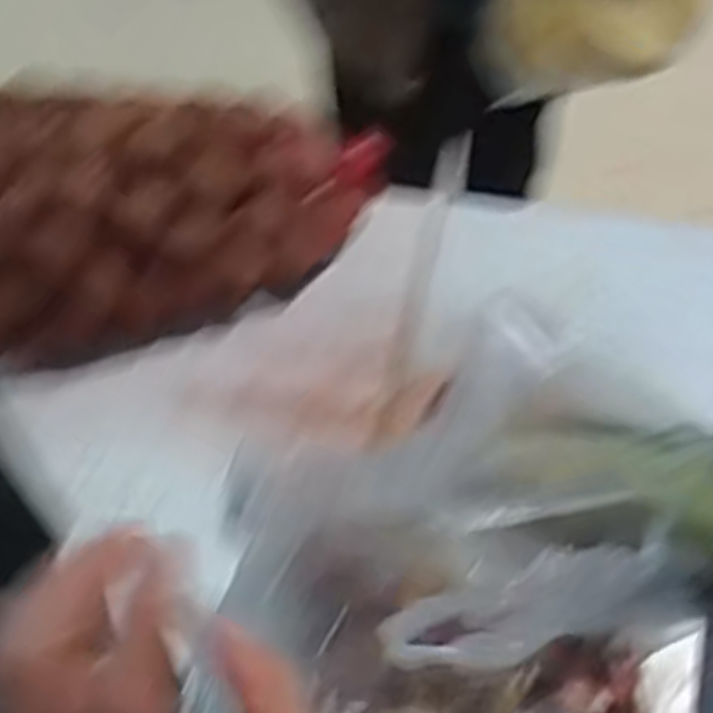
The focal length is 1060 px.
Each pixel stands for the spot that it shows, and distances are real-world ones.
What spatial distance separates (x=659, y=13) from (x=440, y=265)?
0.321 meters

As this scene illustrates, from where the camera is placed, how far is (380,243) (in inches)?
34.57

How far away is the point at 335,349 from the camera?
84.0 centimetres

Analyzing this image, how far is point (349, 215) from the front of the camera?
88.2 cm

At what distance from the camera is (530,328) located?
2.405 feet

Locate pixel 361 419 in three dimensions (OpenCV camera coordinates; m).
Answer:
(0.004, 0.050, 0.812)

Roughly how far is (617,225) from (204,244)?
1.074 ft

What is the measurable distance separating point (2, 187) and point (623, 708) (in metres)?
0.556

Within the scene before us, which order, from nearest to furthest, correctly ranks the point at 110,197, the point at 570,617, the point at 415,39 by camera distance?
the point at 570,617 < the point at 110,197 < the point at 415,39

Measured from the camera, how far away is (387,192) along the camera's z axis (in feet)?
2.970

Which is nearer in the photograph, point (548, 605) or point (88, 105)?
point (548, 605)

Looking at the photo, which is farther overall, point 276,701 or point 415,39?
point 415,39

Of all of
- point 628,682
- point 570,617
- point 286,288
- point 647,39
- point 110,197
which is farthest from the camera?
point 647,39

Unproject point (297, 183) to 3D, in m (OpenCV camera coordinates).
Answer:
(-0.047, -0.137, 0.864)

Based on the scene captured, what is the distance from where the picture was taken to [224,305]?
84.5cm

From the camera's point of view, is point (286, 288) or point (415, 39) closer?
point (286, 288)

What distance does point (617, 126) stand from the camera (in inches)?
78.19

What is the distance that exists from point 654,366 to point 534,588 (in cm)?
33.5

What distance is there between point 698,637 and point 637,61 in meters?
0.534

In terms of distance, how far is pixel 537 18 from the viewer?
94.6cm

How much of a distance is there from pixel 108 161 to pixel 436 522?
1.188 feet

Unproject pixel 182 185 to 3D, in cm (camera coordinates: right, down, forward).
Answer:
(-12.6, -12.2, 78.0)

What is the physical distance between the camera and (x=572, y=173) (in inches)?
84.91
